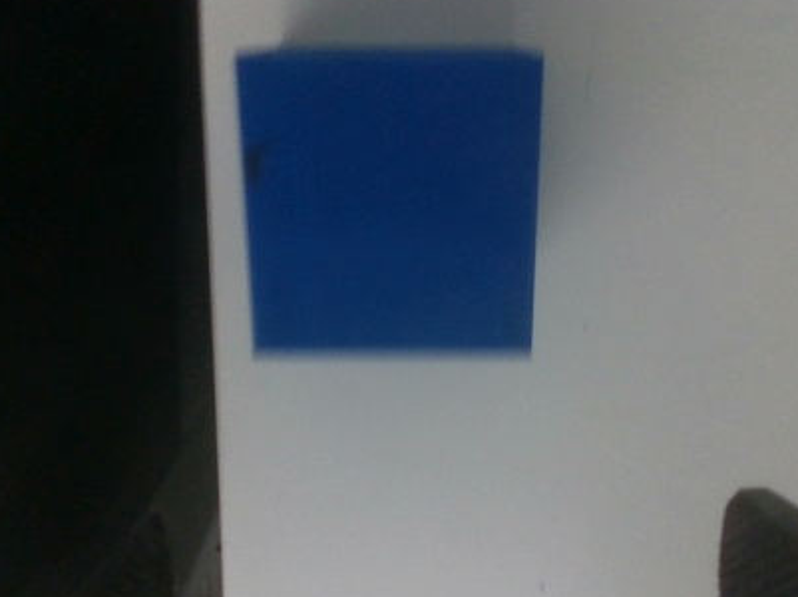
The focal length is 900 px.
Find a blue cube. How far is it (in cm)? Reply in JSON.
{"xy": [391, 134], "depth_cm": 14.5}
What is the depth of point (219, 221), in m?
0.216
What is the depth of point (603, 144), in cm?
20.7
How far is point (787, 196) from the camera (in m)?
0.210
